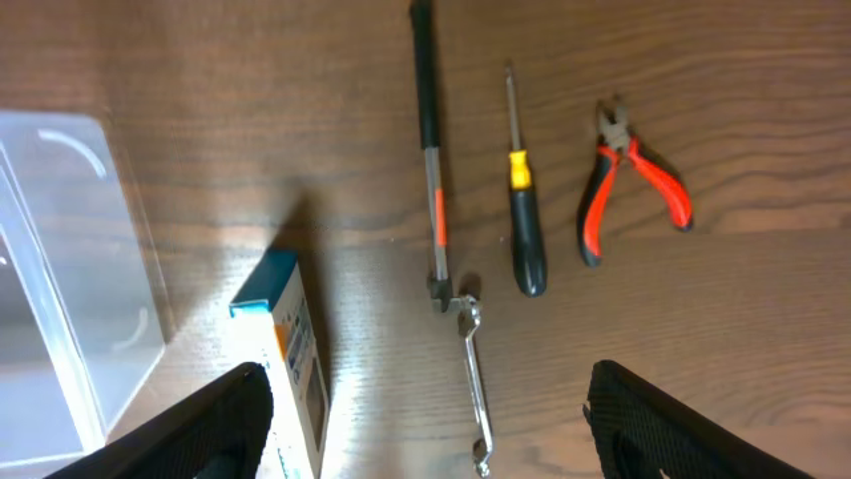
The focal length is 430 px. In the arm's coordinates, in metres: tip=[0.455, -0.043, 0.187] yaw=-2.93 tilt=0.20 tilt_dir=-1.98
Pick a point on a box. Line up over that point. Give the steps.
Box: at (270, 312)
Spot straight below the gripper: (388, 211)
Error right in the image ≈ -0.063 m
Error up in the image ≈ -0.035 m
Image right, in the arm's axes = (cos(yaw), sin(yaw)) = (cos(-2.93), sin(-2.93)) = (-0.978, -0.210)
Image up, in the arm's axes = (-sin(yaw), cos(yaw)) = (0.210, -0.978)
Move = error right × image right + error up × image up = -0.063 × (-0.978, -0.210) + (-0.035) × (0.210, -0.978) = (0.054, 0.047) m
Goal = tip + move = (0.455, -0.043) + (0.054, 0.047) = (0.509, 0.004) m
Distance to move = √(0.054² + 0.047²) = 0.072 m
Lined up to begin with (within 0.02 m)? 0.072 ≥ 0.02, so no
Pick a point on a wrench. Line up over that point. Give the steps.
Wrench: at (471, 310)
Spot straight below the gripper: (388, 211)
Error right in the image ≈ 0.055 m
Error up in the image ≈ -0.070 m
Image right, in the arm's axes = (cos(yaw), sin(yaw)) = (cos(-2.93), sin(-2.93)) = (-0.978, -0.210)
Image up, in the arm's axes = (-sin(yaw), cos(yaw)) = (0.210, -0.978)
Move = error right × image right + error up × image up = 0.055 × (-0.978, -0.210) + (-0.070) × (0.210, -0.978) = (-0.068, 0.057) m
Goal = tip + move = (0.455, -0.043) + (-0.068, 0.057) = (0.387, 0.014) m
Distance to move = √((-0.068)² + 0.057²) = 0.089 m
Lined up to begin with (within 0.02 m)? 0.089 ≥ 0.02, so no
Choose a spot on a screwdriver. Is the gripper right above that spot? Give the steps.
Screwdriver: at (527, 238)
Spot straight below the gripper: (388, 211)
Error right in the image ≈ 0.089 m
Error up in the image ≈ -0.016 m
Image right, in the arm's axes = (cos(yaw), sin(yaw)) = (cos(-2.93), sin(-2.93)) = (-0.978, -0.210)
Image up, in the arm's axes = (-sin(yaw), cos(yaw)) = (0.210, -0.978)
Move = error right × image right + error up × image up = 0.089 × (-0.978, -0.210) + (-0.016) × (0.210, -0.978) = (-0.090, -0.003) m
Goal = tip + move = (0.455, -0.043) + (-0.090, -0.003) = (0.365, -0.046) m
Distance to move = √((-0.090)² + (-0.003)²) = 0.090 m
Lined up (within 0.02 m)? 0.090 ≥ 0.02, so no
